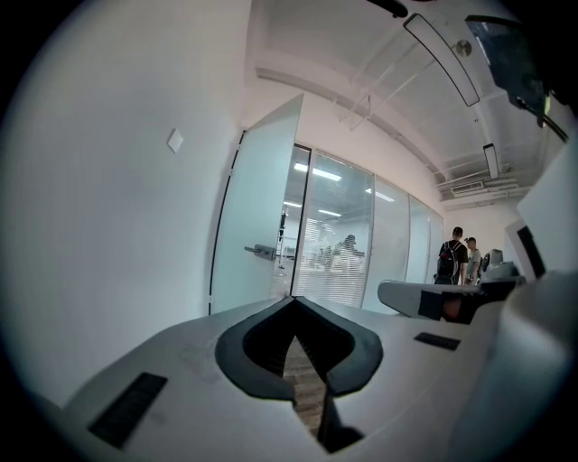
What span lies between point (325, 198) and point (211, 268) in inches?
60.02

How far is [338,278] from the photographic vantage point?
1.65 meters

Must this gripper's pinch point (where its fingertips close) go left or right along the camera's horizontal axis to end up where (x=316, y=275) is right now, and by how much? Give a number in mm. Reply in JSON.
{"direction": "right", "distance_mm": 295}

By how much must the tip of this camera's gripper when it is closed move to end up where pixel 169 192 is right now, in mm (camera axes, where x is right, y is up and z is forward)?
(-604, 236, 414)

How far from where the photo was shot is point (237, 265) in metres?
0.99

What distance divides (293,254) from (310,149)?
4.368ft

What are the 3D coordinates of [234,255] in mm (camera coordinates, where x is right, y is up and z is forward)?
(-457, -210, 1039)

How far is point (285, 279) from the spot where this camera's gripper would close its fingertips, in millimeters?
1453

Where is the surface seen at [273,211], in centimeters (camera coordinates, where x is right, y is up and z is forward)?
(-10.9, 11.1, 81.4)

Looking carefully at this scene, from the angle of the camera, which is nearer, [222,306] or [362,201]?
[222,306]

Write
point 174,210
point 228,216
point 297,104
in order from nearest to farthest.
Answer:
point 174,210
point 297,104
point 228,216

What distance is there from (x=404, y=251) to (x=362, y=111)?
8.609ft

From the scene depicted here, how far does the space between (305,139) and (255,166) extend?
959 millimetres

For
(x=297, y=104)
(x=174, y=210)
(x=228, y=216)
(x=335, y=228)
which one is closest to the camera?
(x=174, y=210)

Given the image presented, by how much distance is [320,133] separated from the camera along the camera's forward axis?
163.2cm

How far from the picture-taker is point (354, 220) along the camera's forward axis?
1.75 meters

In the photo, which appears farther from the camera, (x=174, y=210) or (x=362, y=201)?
(x=362, y=201)

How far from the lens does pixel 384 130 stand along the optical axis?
6.754 feet

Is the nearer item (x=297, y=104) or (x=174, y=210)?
(x=174, y=210)

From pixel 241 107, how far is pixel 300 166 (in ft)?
3.16

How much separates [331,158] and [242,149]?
1.15 m

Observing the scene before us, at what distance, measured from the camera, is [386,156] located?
202.0 cm

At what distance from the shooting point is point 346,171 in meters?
1.75

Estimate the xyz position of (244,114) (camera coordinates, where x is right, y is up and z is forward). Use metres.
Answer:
(-0.580, 1.434, 1.335)

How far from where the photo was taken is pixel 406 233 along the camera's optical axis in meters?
2.11

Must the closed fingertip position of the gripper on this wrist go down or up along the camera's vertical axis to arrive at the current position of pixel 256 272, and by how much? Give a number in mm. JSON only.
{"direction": "down", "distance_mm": 216}

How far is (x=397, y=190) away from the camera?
6.782ft
